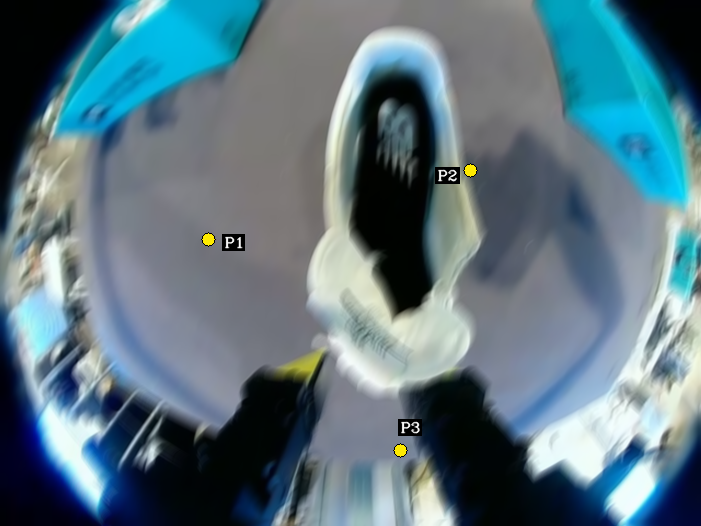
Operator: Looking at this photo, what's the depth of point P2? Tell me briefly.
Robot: 0.192 m.
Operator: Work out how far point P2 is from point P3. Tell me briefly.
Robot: approx 0.459 m
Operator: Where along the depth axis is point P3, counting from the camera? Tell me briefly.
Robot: Estimated at 0.331 m.
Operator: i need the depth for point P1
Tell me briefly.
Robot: It's 0.210 m away.
